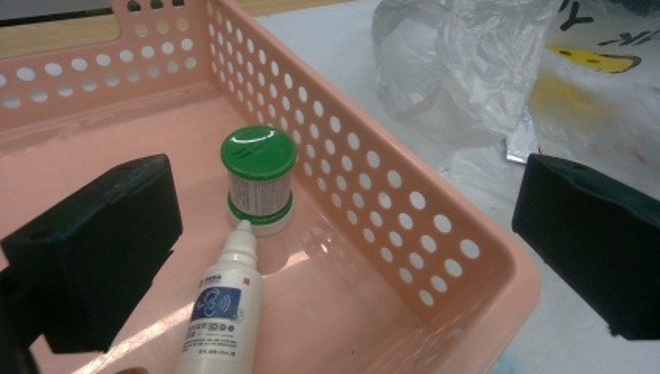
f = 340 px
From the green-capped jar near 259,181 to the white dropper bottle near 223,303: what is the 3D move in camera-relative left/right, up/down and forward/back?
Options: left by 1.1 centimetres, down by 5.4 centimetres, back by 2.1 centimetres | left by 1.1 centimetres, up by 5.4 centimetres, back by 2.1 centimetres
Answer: left by 1.1 centimetres, down by 5.4 centimetres, back by 2.1 centimetres
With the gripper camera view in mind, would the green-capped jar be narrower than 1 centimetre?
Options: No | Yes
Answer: No
